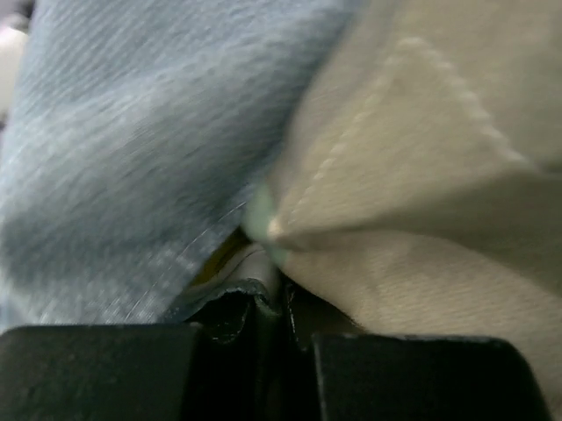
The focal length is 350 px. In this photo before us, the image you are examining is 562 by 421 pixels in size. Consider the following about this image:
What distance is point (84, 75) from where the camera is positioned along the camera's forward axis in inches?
4.14

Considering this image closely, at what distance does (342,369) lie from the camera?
0.031 metres

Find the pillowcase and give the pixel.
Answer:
[123, 158]

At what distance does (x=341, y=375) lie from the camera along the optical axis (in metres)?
0.031

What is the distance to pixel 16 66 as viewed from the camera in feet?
1.027

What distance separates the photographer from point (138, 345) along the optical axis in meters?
0.033

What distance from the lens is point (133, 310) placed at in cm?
11.3

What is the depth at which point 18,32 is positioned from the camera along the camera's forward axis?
299mm
